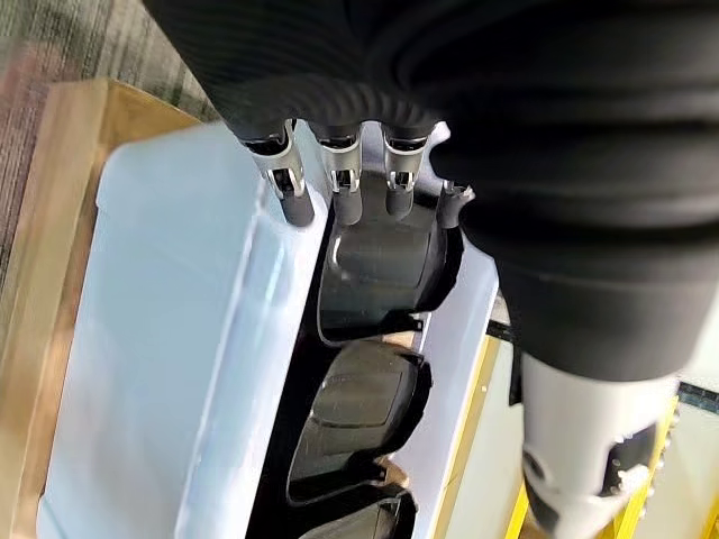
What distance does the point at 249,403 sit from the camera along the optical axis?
180 mm

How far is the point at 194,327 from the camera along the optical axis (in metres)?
0.202

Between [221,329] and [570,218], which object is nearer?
[570,218]

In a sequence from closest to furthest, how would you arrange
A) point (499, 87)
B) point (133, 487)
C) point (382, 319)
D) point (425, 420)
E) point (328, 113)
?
point (499, 87)
point (328, 113)
point (133, 487)
point (382, 319)
point (425, 420)

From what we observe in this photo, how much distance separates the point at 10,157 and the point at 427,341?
58.4 cm

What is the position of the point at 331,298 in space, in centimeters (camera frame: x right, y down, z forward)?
(-3.4, 0.8, 34.1)

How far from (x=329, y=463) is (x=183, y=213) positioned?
31.1 centimetres

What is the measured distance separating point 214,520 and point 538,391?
18.9 cm

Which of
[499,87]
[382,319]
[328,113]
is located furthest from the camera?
[382,319]

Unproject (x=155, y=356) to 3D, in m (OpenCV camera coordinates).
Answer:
(-0.138, 0.044, 0.232)

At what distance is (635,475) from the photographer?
0.064 meters

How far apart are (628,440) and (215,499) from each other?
19.2cm

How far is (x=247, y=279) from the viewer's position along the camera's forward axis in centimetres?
17.6

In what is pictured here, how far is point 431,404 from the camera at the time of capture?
518 millimetres

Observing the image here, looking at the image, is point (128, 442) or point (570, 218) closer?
point (570, 218)

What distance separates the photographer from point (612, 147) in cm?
4.4

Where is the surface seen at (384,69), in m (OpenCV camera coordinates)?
(0.003, -0.039, 0.062)

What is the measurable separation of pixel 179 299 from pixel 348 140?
0.152 m

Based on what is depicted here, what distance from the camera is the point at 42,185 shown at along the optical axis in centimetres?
43.2

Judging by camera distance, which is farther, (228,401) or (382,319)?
(382,319)

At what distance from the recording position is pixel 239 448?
18.2 centimetres

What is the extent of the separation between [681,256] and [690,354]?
0.063 feet

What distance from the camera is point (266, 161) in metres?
0.126
